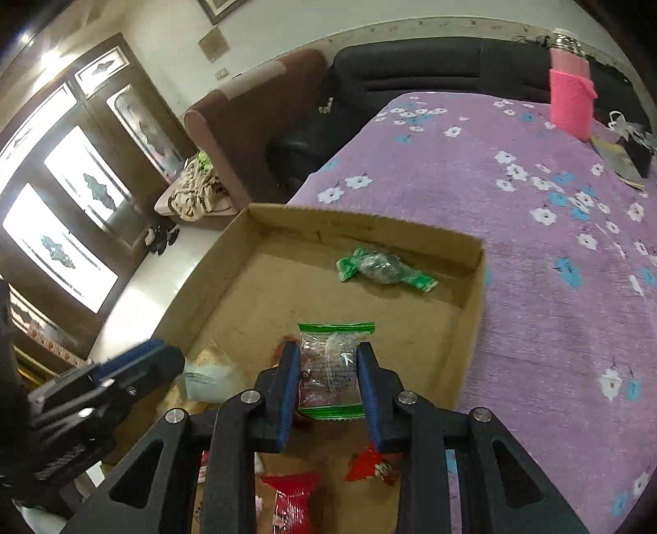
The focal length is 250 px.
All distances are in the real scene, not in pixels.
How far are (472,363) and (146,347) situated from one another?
0.683 ft

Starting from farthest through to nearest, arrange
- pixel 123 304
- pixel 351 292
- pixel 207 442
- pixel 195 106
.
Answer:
pixel 123 304, pixel 195 106, pixel 351 292, pixel 207 442

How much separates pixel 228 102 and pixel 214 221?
993 millimetres

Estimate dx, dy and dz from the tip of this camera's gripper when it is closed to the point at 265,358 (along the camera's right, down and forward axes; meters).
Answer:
(-0.043, 0.017, 0.041)

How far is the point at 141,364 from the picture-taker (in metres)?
0.10

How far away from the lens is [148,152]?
1998 mm

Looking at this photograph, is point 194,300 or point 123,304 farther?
point 123,304

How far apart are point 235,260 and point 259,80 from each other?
46.67 inches

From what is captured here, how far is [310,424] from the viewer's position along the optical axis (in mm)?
136

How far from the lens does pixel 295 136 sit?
103.2 centimetres

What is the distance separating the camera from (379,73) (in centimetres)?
93.7

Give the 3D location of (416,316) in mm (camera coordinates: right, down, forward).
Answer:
(59, 21, 155)

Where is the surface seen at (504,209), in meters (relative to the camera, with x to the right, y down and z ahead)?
(0.159, -0.065, 0.175)

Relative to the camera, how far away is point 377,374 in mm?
94

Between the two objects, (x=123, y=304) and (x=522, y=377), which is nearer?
(x=522, y=377)

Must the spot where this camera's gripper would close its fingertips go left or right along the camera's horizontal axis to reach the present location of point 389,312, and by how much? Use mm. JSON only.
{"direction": "right", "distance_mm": 42}

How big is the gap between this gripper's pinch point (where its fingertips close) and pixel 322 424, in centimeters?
4.8

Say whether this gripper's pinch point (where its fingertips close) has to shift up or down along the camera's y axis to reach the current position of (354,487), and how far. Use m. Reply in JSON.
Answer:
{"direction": "down", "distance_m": 0.079}

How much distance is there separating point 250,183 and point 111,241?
204.9 centimetres

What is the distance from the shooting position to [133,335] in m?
1.61

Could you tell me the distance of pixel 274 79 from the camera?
94.3cm

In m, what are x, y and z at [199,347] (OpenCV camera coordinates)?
(-0.108, 0.056, 0.194)

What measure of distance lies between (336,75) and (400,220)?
4.715 feet

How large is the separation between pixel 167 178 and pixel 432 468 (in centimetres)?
317.3

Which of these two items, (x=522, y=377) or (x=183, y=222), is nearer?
(x=522, y=377)

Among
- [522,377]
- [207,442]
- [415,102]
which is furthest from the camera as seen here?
[415,102]

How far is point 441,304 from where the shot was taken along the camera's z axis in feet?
0.50
